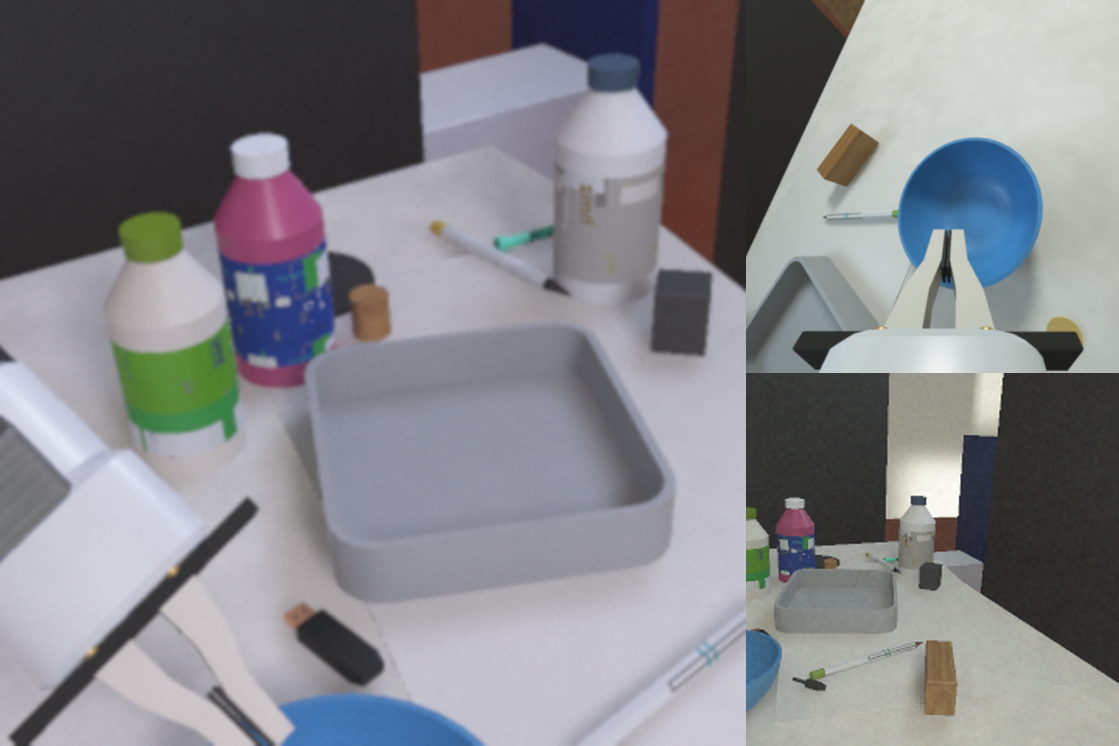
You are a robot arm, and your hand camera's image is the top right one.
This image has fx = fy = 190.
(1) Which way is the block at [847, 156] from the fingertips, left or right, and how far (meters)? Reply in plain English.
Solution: Maybe 0.154 meters to the left.
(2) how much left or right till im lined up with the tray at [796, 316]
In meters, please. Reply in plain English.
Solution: Maybe 0.208 meters to the left.
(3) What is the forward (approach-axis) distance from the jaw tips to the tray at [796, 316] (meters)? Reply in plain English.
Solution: Approximately 0.035 meters.
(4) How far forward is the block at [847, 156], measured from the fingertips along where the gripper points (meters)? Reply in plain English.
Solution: About 0.162 meters, forward only.
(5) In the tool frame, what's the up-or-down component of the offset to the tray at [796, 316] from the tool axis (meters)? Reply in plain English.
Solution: Just 0.180 meters down.
